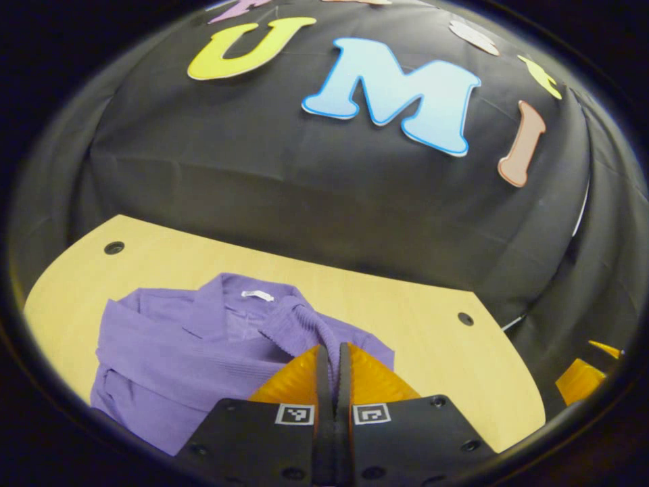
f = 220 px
How far does the purple garment at (184, 352) sit from the wooden table at (428, 318)?
A: 23.4 cm
B: 47.9 cm
B
Is the spot at pixel (481, 382) farther from the camera than the purple garment at (184, 352)?
A: No
B: Yes
B
please estimate depth for the wooden table at (428, 318)
A: 42.8 cm
B: 66.3 cm
A
11 cm: is the spot at pixel (198, 357) farther than that from the camera?
A: Yes
B: No
A
Is it more than 20 cm from the camera to the spot at pixel (321, 256)?
A: Yes
B: No
A
